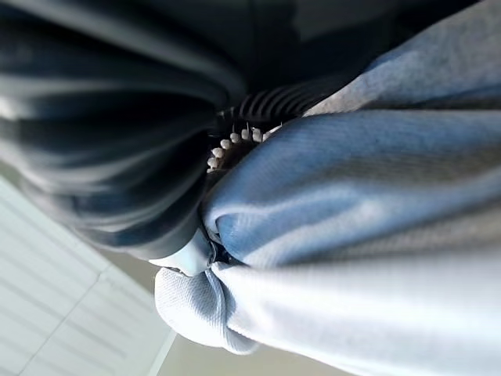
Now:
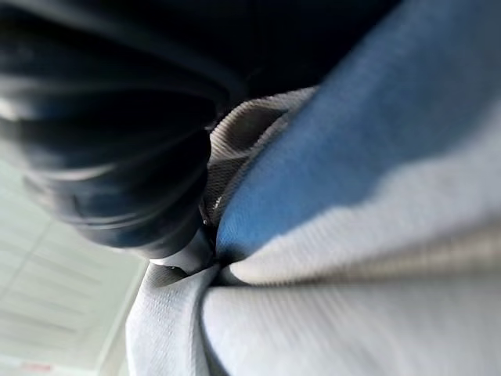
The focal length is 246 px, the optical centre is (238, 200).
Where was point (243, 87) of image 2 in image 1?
on the gripper
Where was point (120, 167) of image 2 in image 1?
on the gripper
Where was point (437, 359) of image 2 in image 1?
out of view
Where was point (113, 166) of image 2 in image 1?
on the gripper
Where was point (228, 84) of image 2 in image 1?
on the gripper
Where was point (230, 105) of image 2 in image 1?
on the gripper
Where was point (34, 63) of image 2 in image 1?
on the gripper
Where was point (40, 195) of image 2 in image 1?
on the gripper
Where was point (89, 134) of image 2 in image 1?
on the gripper
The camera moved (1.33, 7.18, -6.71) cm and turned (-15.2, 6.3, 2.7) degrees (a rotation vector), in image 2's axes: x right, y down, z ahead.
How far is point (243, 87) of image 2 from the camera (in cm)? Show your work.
Same point in image 1: it moves with the camera, so can't triangulate
Depth by eye ≈ 6.8 cm
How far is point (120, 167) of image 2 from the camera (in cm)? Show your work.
Same point in image 1: it moves with the camera, so can't triangulate
Depth by eye ≈ 6.0 cm
